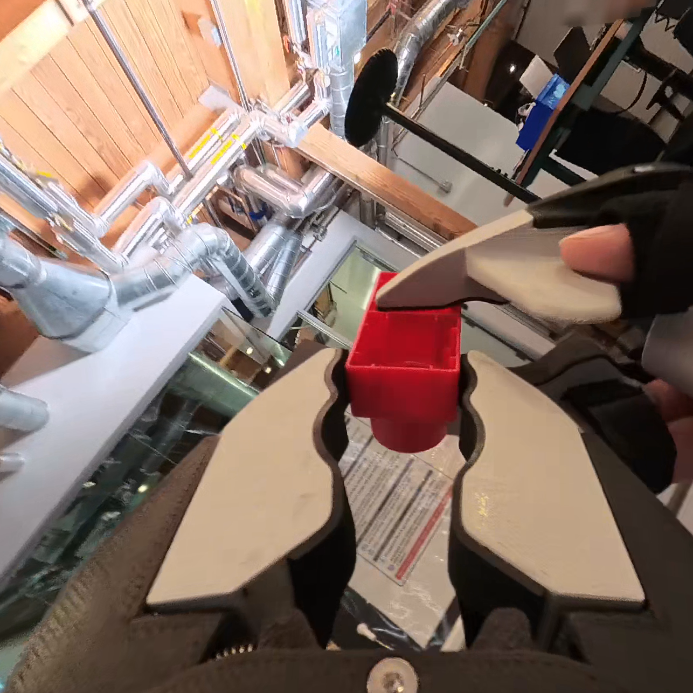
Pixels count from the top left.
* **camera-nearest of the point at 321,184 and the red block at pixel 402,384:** red block at pixel 402,384
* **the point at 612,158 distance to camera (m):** 2.53
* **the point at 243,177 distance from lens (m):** 3.54
